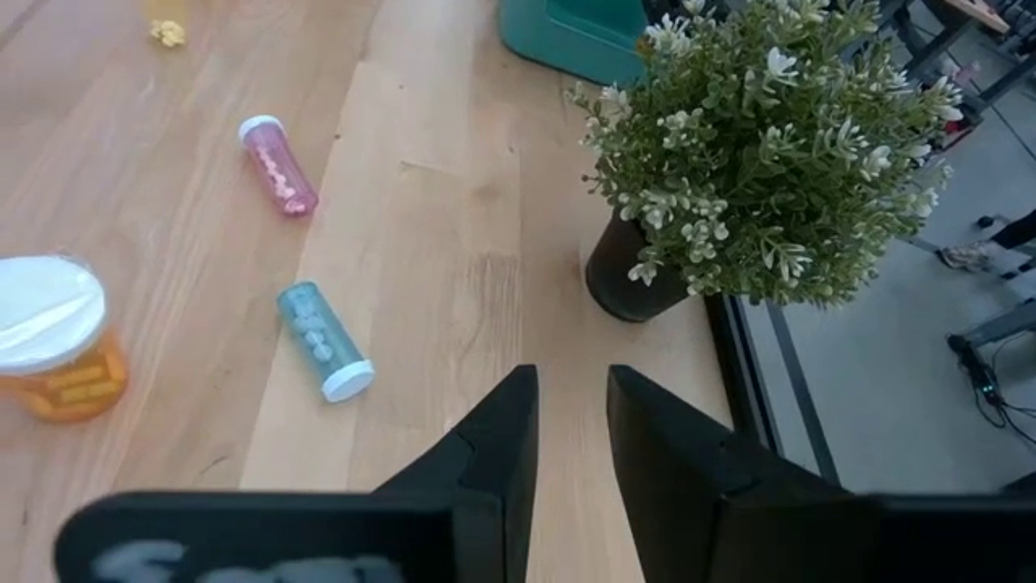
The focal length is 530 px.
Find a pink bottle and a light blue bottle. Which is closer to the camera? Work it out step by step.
Pink bottle: pixel (279, 165), depth: about 32.1 cm
Light blue bottle: pixel (324, 339), depth: about 26.7 cm
Depths: 26.7 < 32.1
Answer: light blue bottle
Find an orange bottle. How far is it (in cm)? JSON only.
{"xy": [47, 337], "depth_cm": 18.0}
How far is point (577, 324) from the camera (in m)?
0.360
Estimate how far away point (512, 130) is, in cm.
44.5
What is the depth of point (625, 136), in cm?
26.5
